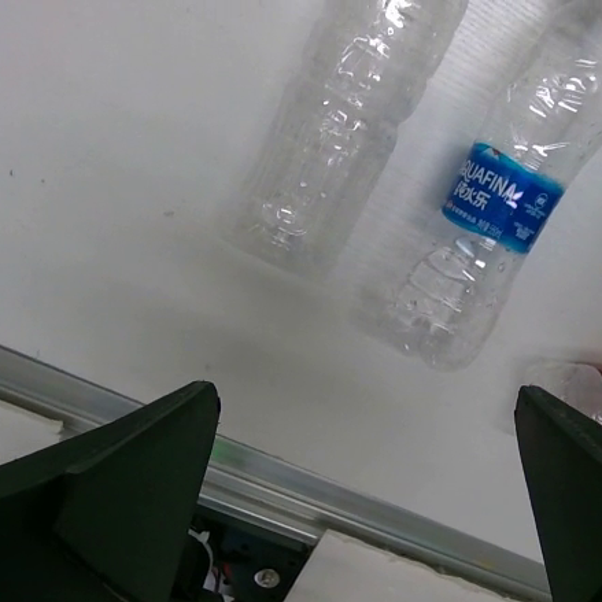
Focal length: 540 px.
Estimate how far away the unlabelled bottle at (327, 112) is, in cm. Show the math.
Physical size ≈ 6.9 cm
Endpoints: (285, 92), (394, 144)
Apparent size = √((394 - 285)² + (144 - 92)²) = 121 px
Distance = focal length × physical size / apparent size = 540 × 6.9 / 121 = 30.8 cm
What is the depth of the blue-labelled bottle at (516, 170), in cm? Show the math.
Physical size ≈ 5.3 cm
Endpoints: (474, 145), (561, 198)
Apparent size = √((561 - 474)² + (198 - 145)²) = 102 px
Distance = focal length × physical size / apparent size = 540 × 5.3 / 102 = 28.1 cm
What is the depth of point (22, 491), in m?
0.070
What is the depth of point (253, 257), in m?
0.340
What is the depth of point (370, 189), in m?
0.327
